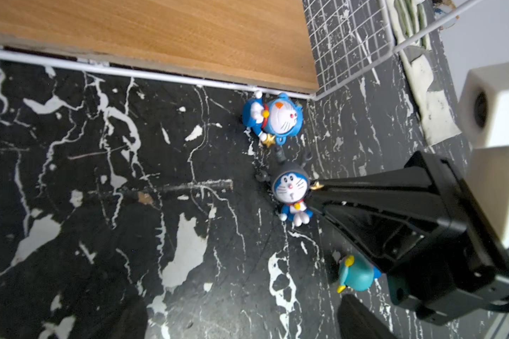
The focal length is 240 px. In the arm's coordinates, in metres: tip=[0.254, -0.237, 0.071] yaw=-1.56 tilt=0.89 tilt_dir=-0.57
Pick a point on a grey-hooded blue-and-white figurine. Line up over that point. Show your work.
Grey-hooded blue-and-white figurine: at (291, 191)
Spot straight below the gripper: (187, 282)
Gap right in the image ≈ 0.061 m
Gap up in the image ≈ 0.054 m
Image right, in the arm's axes = (cos(yaw), sin(yaw)) = (cos(-1.56), sin(-1.56)) = (0.011, -1.000)
Image up, in the arm's axes = (-sin(yaw), cos(yaw)) = (1.000, 0.011)
Move = gap right · image right + gap up · image up = 0.061 · (0.011, -1.000) + 0.054 · (1.000, 0.011) = (0.055, -0.060) m
Target = tip + move = (0.254, -0.237) + (0.055, -0.060) = (0.309, -0.297) m
Length of the move = √(0.055² + (-0.060)²) = 0.081 m
Lined up before the move (within 0.02 m)? 0.081 ≥ 0.02, so no
